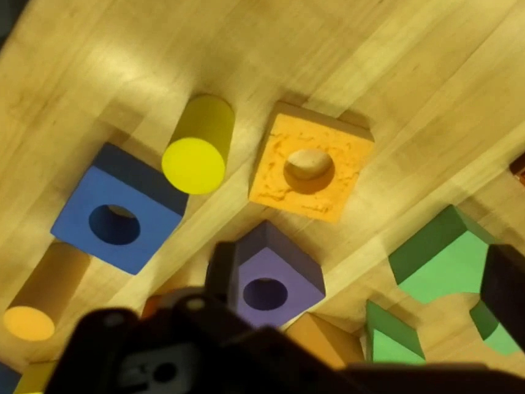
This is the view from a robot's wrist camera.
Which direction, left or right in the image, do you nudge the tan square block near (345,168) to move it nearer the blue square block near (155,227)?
Left
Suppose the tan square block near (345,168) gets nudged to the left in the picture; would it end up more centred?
Yes
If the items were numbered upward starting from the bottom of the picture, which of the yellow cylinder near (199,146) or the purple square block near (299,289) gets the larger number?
The yellow cylinder
